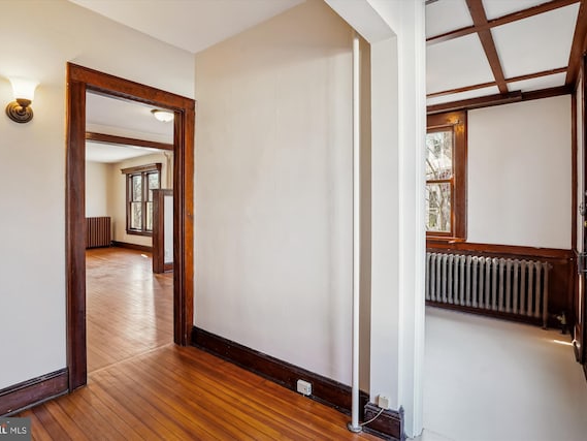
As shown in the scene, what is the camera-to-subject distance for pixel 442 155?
4499 mm

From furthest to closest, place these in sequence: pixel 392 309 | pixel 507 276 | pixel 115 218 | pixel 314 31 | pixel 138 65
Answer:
pixel 115 218 → pixel 507 276 → pixel 138 65 → pixel 314 31 → pixel 392 309

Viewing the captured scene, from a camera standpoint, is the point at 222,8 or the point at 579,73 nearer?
the point at 222,8

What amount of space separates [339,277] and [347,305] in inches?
7.0

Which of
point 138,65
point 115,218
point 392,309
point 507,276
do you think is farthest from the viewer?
point 115,218

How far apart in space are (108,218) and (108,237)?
1.90 feet

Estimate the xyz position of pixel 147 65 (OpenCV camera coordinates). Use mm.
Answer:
(-1236, -1304, 2840)

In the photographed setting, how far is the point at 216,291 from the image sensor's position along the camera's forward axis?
9.81 feet

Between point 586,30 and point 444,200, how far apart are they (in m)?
2.31

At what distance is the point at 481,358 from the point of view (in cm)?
301

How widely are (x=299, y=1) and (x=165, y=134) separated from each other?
4846 millimetres

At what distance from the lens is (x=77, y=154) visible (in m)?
2.39

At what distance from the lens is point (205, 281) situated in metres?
3.09

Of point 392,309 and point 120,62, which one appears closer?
point 392,309

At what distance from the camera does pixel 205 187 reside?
307 cm

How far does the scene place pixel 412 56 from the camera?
1.88m

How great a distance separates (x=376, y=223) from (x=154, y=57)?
2375 millimetres

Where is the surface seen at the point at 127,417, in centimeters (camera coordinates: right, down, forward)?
(-103, 122, 208)

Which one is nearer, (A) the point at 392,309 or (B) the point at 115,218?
(A) the point at 392,309

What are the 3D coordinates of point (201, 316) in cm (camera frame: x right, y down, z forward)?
(-85, 89, 313)

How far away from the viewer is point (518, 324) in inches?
152

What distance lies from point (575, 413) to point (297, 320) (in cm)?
188

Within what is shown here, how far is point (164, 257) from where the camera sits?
6667 mm
